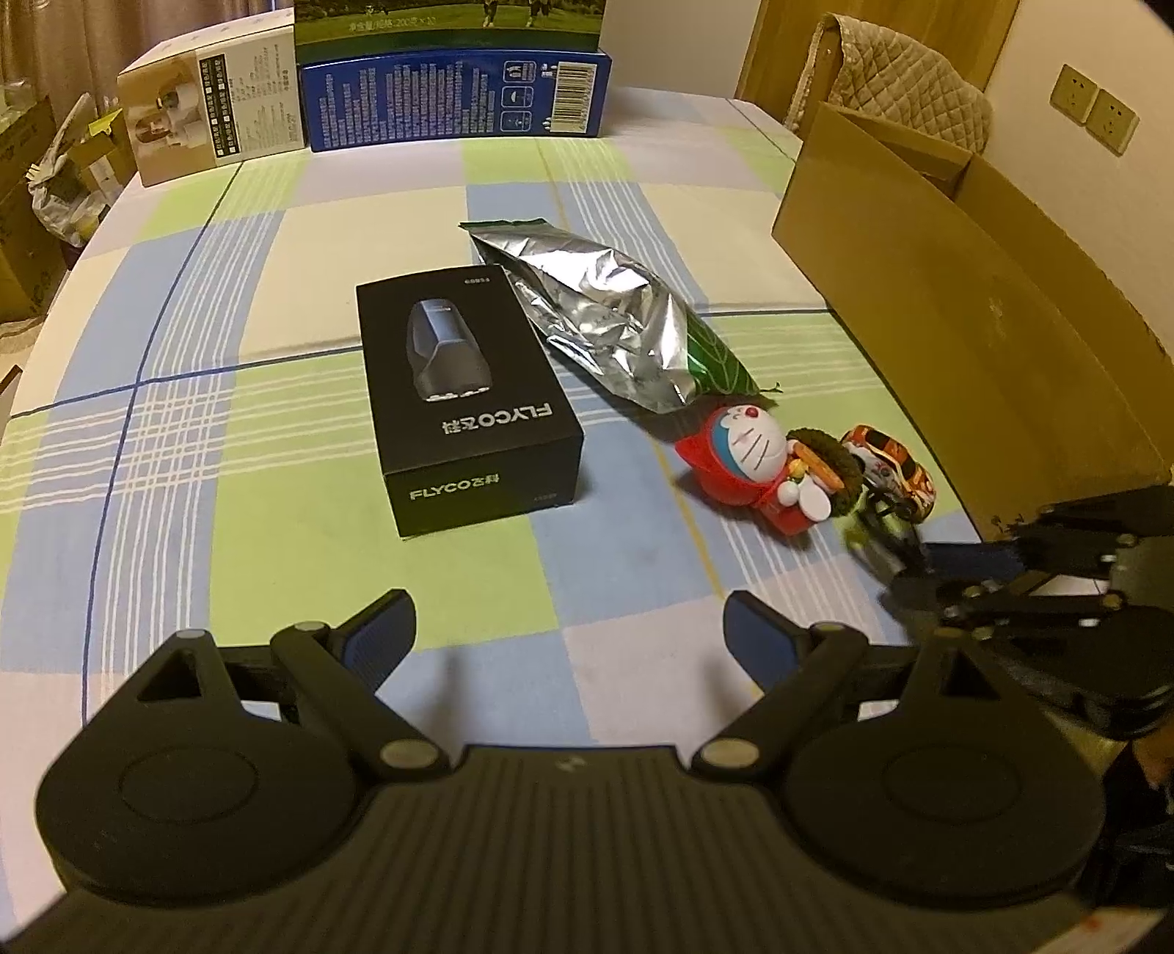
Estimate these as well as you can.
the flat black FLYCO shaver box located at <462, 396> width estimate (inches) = 3.0
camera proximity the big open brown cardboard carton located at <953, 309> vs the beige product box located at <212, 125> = big open brown cardboard carton
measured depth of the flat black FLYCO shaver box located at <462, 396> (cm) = 21.5
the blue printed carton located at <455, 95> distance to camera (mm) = 400
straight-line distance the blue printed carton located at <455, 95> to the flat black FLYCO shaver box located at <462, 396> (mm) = 359
